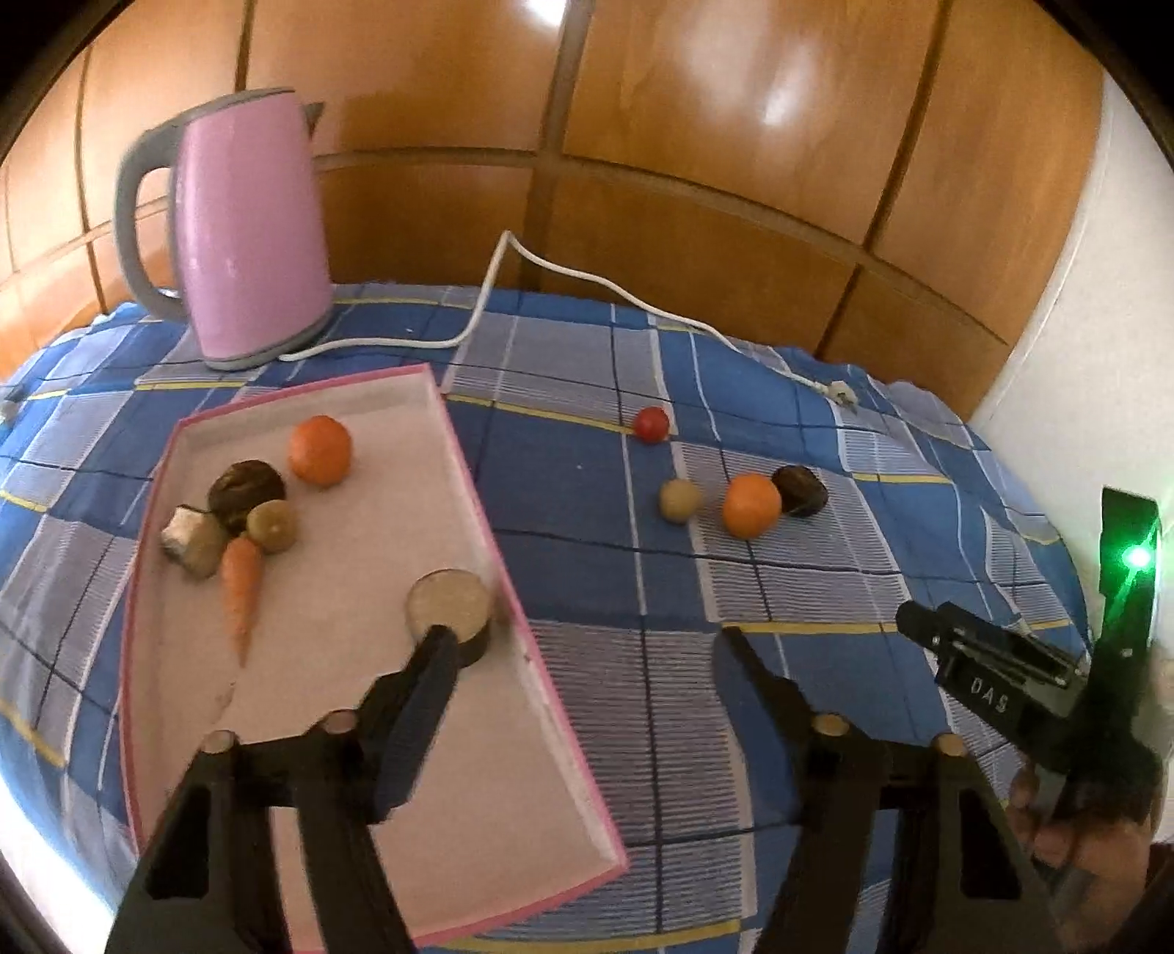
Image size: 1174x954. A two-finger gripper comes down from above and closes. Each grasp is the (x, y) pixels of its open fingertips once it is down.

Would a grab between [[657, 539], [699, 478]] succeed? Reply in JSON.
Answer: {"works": true}

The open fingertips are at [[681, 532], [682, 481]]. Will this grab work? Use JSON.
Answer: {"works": true}

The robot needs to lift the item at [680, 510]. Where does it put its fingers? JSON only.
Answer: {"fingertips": [[674, 473], [690, 540]]}

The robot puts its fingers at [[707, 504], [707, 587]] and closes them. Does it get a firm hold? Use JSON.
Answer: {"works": false, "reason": "slips"}

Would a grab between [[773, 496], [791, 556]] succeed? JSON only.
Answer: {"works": false, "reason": "slips"}

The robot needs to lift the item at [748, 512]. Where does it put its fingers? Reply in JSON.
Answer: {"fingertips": [[707, 489], [781, 540]]}

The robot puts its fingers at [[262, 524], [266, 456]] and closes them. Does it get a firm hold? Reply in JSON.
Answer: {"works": false, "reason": "misses"}

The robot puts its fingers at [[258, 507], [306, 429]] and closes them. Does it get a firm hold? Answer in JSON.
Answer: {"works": false, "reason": "slips"}

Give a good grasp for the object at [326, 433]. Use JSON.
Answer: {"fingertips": [[285, 488], [364, 454]]}

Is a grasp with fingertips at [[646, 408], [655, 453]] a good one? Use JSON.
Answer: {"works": true}

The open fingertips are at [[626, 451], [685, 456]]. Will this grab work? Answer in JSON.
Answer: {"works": false, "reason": "misses"}

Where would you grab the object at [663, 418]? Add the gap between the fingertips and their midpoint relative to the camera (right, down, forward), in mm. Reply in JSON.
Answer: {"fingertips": [[609, 422], [688, 435]], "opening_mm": 60, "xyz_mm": [48, -59, 316]}

